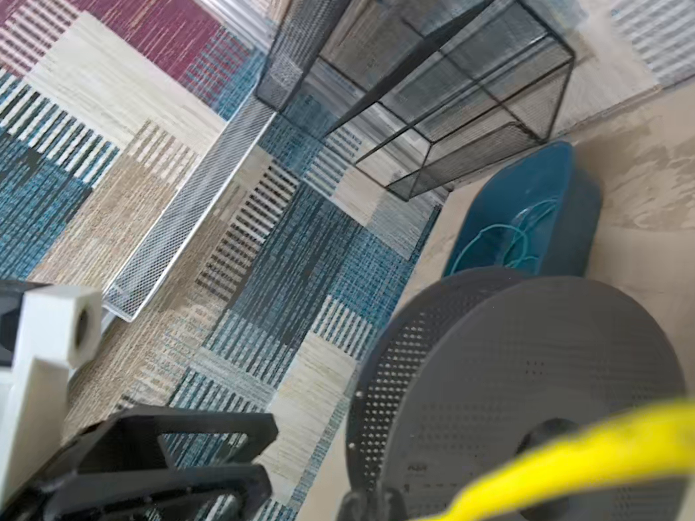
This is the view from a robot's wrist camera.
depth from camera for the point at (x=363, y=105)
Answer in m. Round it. Looks like 0.64 m.
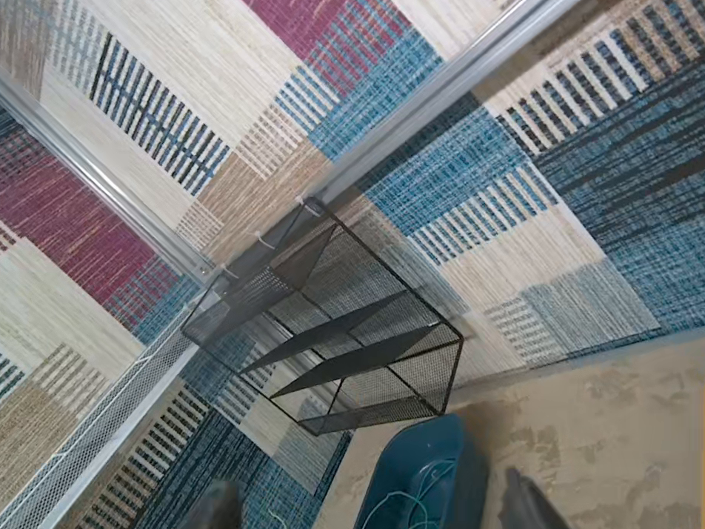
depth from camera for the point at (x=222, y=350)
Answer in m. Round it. Looks like 0.97 m.
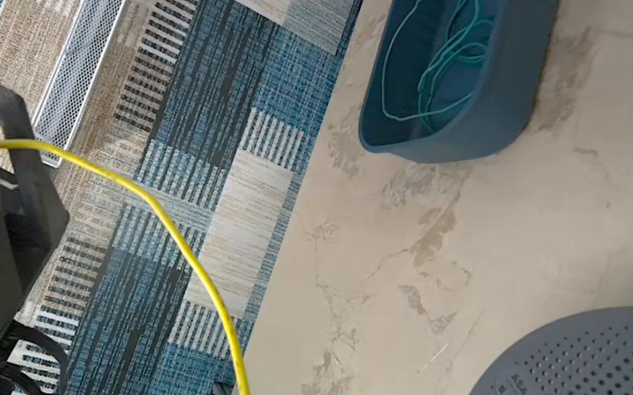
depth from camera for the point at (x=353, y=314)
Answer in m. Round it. Looks like 0.51 m.
